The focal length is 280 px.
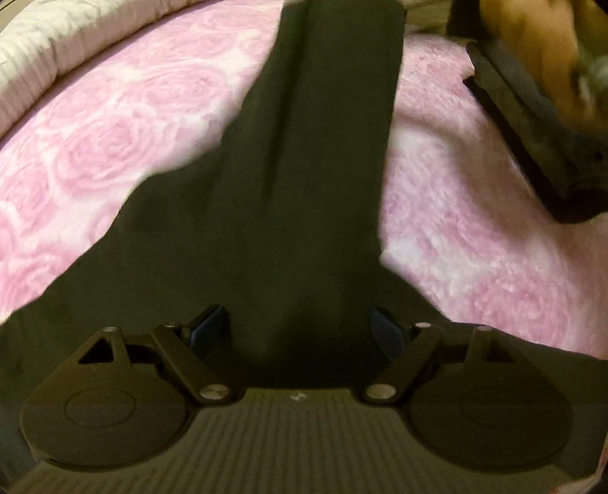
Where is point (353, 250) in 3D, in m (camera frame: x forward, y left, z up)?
(0.184, -0.034, -0.004)

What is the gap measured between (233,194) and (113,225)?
0.334 ft

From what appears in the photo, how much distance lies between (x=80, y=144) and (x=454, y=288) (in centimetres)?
37.6

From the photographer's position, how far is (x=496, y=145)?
0.278 meters

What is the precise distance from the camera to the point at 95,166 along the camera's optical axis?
201mm

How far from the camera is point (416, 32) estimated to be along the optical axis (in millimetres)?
425

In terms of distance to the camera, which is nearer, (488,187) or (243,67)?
(488,187)

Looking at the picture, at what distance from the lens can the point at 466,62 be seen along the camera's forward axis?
0.387m

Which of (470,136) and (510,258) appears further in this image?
(470,136)

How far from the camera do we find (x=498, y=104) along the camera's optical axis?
10.69 inches

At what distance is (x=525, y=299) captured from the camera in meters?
0.185

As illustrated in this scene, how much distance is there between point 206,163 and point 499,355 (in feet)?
0.736

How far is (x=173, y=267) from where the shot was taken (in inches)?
6.58

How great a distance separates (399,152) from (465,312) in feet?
0.503

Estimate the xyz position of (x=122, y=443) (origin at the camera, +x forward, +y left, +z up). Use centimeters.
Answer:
(3.8, 3.8, -4.1)

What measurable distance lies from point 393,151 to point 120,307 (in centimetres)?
25.5

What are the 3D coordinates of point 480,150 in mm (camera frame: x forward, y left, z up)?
(265, -207, 110)

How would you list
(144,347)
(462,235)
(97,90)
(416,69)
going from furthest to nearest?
(416,69)
(97,90)
(462,235)
(144,347)

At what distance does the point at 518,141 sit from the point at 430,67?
0.602 feet

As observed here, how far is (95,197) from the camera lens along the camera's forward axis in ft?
0.616

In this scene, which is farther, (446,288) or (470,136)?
(470,136)

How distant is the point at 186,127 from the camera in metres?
0.230

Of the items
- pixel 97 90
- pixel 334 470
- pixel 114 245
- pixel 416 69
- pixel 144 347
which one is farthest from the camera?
pixel 416 69
